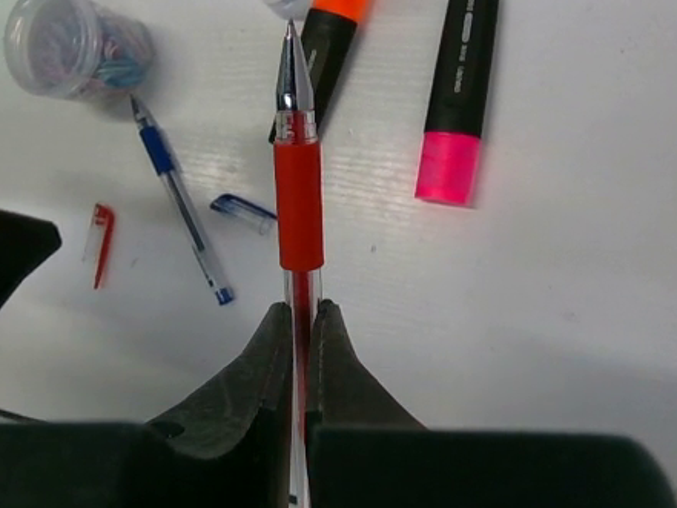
Q1. What's the distance to the red pen near [300, 184] from the camera position? Reply in plain English.
A1. The red pen near [300, 184] sits about 0.129 m away.

Q2. I want the one farther from the camera, point [519, 212] or point [226, 143]. Reply in plain English.
A2. The farther one is point [226, 143].

Q3. Find the real distance, not the image one, between the red pen near [300, 184] and point [584, 45]. Reply in plain English.
A3. Estimated: 0.212 m.

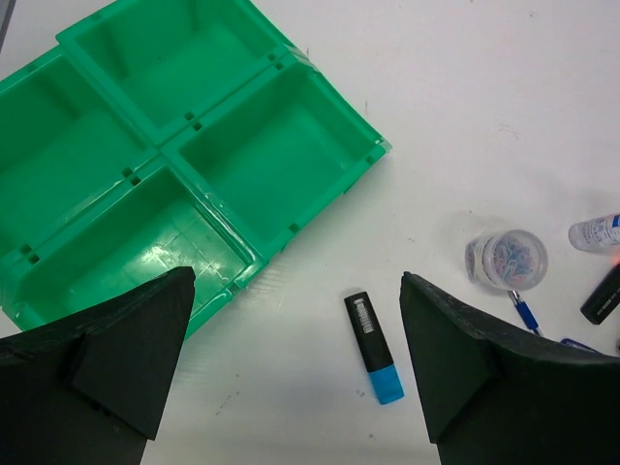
Q4. What's the distance to the blue highlighter near [372, 347] from the camera position? Reply in plain English.
A4. The blue highlighter near [372, 347] sits about 0.356 m away.

Q5. I want the one farther from the camera, point [533, 271] or point [446, 423]. Reply in plain English.
A5. The farther one is point [533, 271].

Q6. Find the real distance, not the image one, between point [209, 103] and the blue highlighter near [372, 347]. Reply in plain English.
A6. Estimated: 0.257 m.

